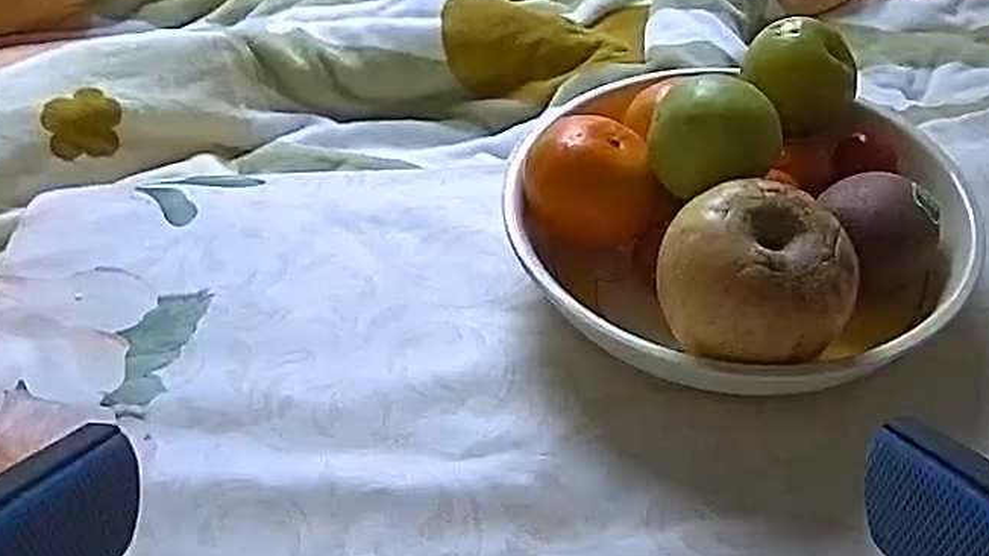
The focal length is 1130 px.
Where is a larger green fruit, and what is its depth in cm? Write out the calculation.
Location: (715, 124)
Endpoints: (648, 150), (775, 109)
Size in pixels = sqrt((775 - 648)^2 + (150 - 109)^2) = 133 px
Physical size: about 5.1 cm
Depth = focal length * physical size / size in pixels = 1130 * 5.1 / 133 = 43.3 cm
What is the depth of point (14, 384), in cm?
41.4
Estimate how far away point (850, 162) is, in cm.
47.8
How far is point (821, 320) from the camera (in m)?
0.369
